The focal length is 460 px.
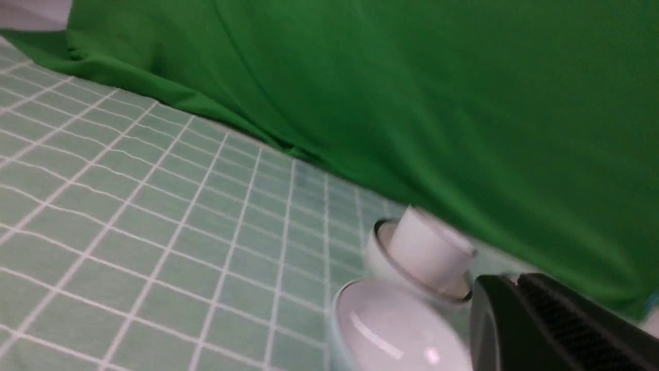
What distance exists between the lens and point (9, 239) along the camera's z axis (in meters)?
0.297

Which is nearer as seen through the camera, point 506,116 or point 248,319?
point 248,319

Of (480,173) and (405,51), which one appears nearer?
(405,51)

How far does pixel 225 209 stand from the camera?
1.511 feet

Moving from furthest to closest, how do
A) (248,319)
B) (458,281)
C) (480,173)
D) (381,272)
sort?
(480,173) → (458,281) → (381,272) → (248,319)

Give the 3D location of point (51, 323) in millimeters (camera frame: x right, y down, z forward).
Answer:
(-158, 75, 263)

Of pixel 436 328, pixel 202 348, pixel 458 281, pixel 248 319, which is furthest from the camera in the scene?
pixel 458 281

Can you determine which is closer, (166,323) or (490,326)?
(490,326)

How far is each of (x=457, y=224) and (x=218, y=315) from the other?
465 mm

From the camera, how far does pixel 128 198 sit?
396 millimetres

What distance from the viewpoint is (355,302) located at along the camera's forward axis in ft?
1.292

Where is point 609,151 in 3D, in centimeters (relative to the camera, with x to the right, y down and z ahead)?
(40.9, -5.8, 68.8)

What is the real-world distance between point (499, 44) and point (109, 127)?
19.02 inches

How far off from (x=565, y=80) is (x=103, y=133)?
58.1 centimetres

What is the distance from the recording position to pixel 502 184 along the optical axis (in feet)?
2.281

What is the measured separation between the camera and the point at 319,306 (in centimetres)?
41.3

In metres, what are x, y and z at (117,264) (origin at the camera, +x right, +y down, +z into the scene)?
(-0.150, 0.051, 0.328)

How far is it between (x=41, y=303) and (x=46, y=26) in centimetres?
45.6

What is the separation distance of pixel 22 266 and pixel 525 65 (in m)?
0.604

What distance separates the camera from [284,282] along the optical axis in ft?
1.353

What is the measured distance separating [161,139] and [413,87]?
33.0 cm

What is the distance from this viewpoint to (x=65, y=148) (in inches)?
16.29

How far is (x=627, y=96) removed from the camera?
0.647m
